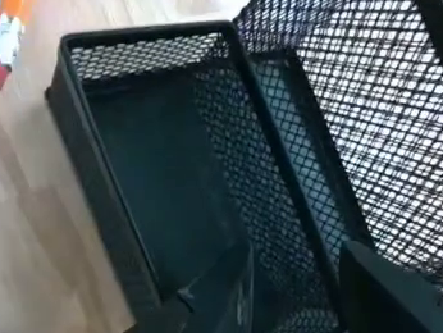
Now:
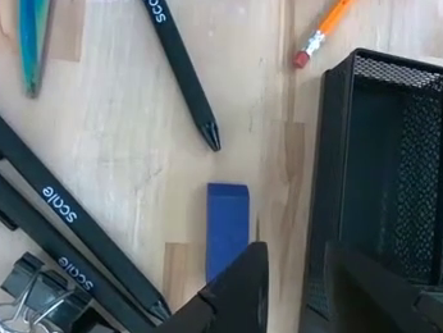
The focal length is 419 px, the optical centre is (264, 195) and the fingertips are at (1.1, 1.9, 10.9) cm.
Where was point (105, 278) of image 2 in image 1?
out of view
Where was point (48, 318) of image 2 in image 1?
out of view
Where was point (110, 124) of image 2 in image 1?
out of view
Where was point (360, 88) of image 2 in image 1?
[121, 94]
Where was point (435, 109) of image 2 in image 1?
[234, 83]
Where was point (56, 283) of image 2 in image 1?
out of view
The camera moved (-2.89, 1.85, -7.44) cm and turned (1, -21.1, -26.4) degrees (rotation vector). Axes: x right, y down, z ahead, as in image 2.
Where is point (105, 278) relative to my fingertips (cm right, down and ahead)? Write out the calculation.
In image 1: out of view, so can't triangulate
Depth by eye ≈ 18.1 cm
Right of the camera = (x − centre x) × depth ÷ focal length = (105 − 264) × 18.1 ÷ 419 = -6.9 cm
Down from the camera = (y − centre y) × depth ÷ focal length = (278 − 195) × 18.1 ÷ 419 = 3.6 cm
Offset = (right, down, depth) − fingertips = (-6.9, 3.6, 18.1) − (1.1, 1.9, 10.9) = (-8.0, 1.7, 7.2) cm
Is that point where the fingertips would close? no
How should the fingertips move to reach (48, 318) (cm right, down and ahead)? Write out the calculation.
In image 1: out of view, so can't triangulate
Depth by eye ≈ 17.0 cm
Right of the camera = (x − centre x) × depth ÷ focal length = (48 − 264) × 17.0 ÷ 419 = -8.8 cm
Down from the camera = (y − centre y) × depth ÷ focal length = (318 − 195) × 17.0 ÷ 419 = 5.0 cm
Offset = (right, down, depth) − fingertips = (-8.8, 5.0, 17.0) − (1.1, 1.9, 10.9) = (-9.9, 3.1, 6.1) cm
Is that point where the fingertips would close? no
